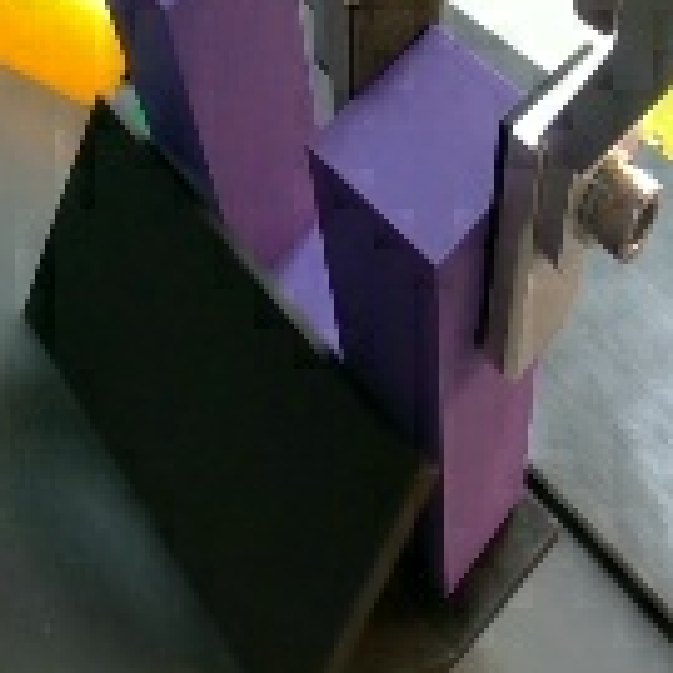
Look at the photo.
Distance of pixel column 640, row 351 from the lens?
39.5 centimetres
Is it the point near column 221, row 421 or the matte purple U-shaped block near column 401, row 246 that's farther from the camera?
The point near column 221, row 421
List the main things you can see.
Purple block, black plate, metal gripper jaw, bolt, grey surface
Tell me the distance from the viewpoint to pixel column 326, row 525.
14.6 centimetres
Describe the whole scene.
A matte purple block with upright arms stands on a grey surface, next to a slanted black plate. A metal gripper jaw with a bolt in it is at the upper right, against the block. Bits of bright yellow or orange show near the edges of the view.
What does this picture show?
It shows a close-up of a purple block beside a black plate, with a metal gripper jaw up against the block.
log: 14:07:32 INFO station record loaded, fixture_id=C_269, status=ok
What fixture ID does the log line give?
The log line gives the fixture ID as C_269.
